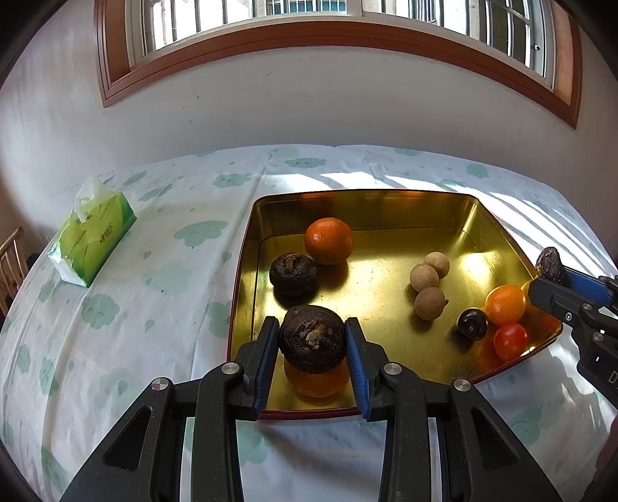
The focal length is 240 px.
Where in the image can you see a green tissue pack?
(93, 239)

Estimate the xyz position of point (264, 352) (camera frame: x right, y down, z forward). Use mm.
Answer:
(-18, 36, 88)

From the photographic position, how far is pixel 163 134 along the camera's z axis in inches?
20.41

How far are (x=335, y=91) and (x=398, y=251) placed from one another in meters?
0.437

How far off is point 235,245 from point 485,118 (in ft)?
2.185

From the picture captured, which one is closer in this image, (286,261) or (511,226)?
(286,261)

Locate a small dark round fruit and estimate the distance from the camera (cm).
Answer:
[472, 323], 14.2 cm

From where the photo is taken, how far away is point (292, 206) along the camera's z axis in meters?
0.213

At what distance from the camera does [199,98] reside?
45.3 cm

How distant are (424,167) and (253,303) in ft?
1.213

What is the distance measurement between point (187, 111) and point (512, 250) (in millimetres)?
716

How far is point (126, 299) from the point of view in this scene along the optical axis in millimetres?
187

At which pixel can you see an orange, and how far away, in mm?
(317, 380), 119 mm

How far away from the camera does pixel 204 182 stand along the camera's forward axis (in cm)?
34.3

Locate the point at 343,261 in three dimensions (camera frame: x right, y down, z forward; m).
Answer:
(0.030, 0.000, 0.214)

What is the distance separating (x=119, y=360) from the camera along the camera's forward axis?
0.143 metres

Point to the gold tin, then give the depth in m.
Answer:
(386, 205), 0.221 m

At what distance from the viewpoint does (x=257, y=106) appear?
47.4 centimetres

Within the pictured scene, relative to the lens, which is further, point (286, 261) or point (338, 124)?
point (338, 124)

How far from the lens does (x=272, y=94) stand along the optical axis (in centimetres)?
45.3

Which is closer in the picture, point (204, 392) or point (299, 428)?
point (204, 392)

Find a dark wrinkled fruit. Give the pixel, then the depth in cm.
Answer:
(312, 338), 10.4 cm
